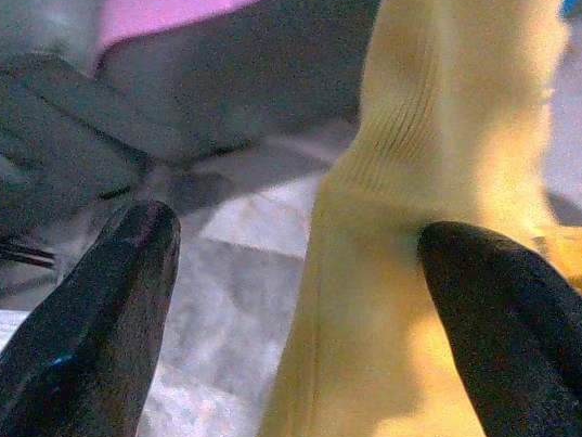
Compared with pixel [281, 4], is pixel [223, 320] closer to the camera? (Y/N)
N
Depth of pixel [51, 51] from the viewer, in centimetres? Tell me briefly.
Close to 72.6 cm.
Please tell me the depth of pixel [215, 333] as seen from the camera. Measure in centimetres. Tell me briefly.
93.3 cm.
How far are pixel [281, 4] and pixel [288, 390] from each other, in centimetres? Tell me briefly.
64.7 cm or so.
Need depth of pixel [288, 390] from the camera. Measure in centimetres. Tell me briefly.
Somewhere near 9.9 cm.
Need to know if pixel [194, 2] is further from the camera than pixel [244, 348]. (Y/N)
N
Based on this photo, what's the distance between pixel [51, 51] and pixel [244, 348], in centimetres? Tell me briefly.
Straight line: 65.6 cm.
